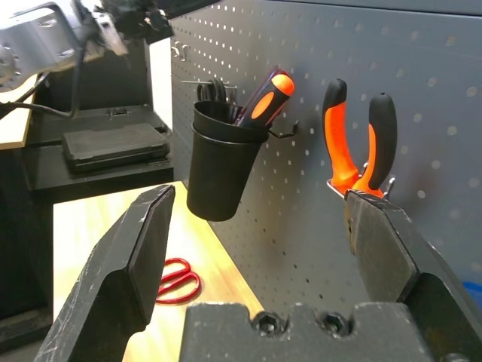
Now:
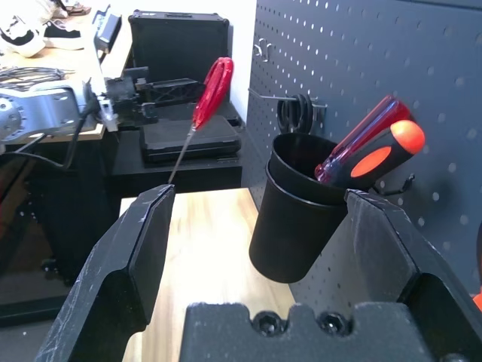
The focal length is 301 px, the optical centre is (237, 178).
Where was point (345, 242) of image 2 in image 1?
[263, 192]
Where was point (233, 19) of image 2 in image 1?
hidden
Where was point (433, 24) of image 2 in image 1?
[293, 14]
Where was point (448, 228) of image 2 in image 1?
[321, 150]
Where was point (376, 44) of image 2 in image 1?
[262, 32]
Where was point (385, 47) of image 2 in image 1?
[268, 34]
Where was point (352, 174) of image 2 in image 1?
[252, 116]
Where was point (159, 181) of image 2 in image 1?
[90, 190]
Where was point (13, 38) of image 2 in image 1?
out of view
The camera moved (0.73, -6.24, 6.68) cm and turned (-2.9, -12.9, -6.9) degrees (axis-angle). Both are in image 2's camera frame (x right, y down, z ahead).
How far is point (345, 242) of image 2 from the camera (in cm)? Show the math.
In image 1: (263, 192)
Lens distortion: small
With the camera's turn undone = (263, 192) rotated by (2.9, 12.9, 6.9) degrees = (333, 184)
Disparity in y = 184 - 242 = -58 px
Pixels from centre = 184 - 178 = 6 px
Depth = (focal length * move down - pixels from centre * move ahead) / disparity = (301 * (-6.24) - 6 * 6.68) / (-58) = (-1878.24 - 40.08) / (-58) = -1918.32 / (-58) = 33.1 cm
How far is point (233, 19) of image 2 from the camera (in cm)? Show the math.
In image 1: hidden, so can't triangulate
Depth: about 134.5 cm
